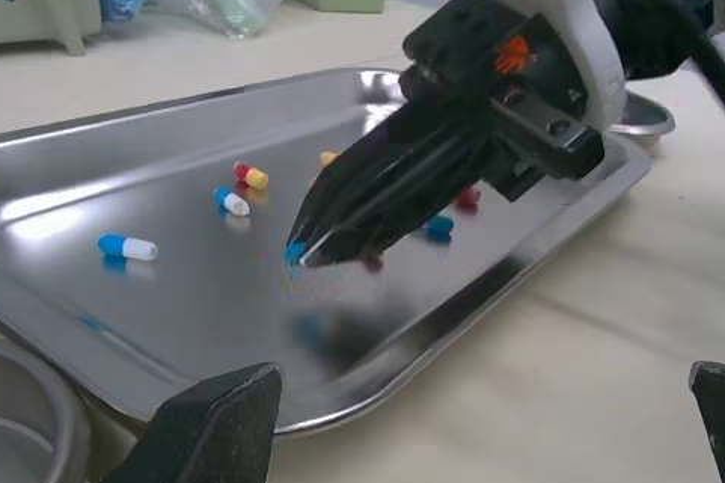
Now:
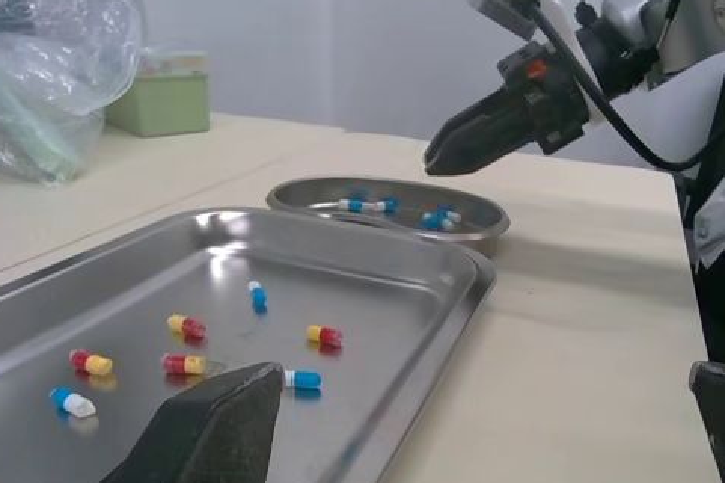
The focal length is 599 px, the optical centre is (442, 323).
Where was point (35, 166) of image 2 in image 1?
[224, 18]
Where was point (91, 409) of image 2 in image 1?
[245, 210]
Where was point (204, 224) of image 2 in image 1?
[367, 83]
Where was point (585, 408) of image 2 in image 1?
[717, 305]
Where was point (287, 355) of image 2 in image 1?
hidden
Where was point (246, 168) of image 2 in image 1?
hidden
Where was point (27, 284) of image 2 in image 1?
[207, 100]
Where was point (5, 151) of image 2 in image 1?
[201, 0]
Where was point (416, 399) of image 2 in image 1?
[544, 251]
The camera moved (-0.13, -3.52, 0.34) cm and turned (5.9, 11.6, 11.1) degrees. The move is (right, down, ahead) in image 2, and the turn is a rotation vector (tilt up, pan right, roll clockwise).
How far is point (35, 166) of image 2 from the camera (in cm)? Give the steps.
In image 1: (224, 18)
Lens distortion: small
With the camera's turn undone = (224, 18) rotated by (-5.9, -11.6, -11.1) degrees = (33, 125)
Disparity in y = 125 - 166 = -41 px
Pixels from centre = 125 - 323 = -198 px
Depth = (focal length * move down - pixels from centre * move ahead) / disparity = (599 * (-3.52) - (-198) * 0.34) / (-41) = (-2108.48 - (-67.32)) / (-41) = -2041.16 / (-41) = 49.8 cm
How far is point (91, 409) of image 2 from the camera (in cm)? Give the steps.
In image 1: (245, 210)
Lens distortion: small
With the camera's turn undone = (245, 210) rotated by (-5.9, -11.6, -11.1) degrees = (88, 320)
Disparity in y = 320 - 409 = -89 px
Pixels from centre = 320 - 323 = -3 px
Depth = (focal length * move down - pixels from centre * move ahead) / disparity = (599 * (-3.52) - (-3) * 0.34) / (-89) = (-2108.48 - (-1.02)) / (-89) = -2107.46 / (-89) = 23.7 cm
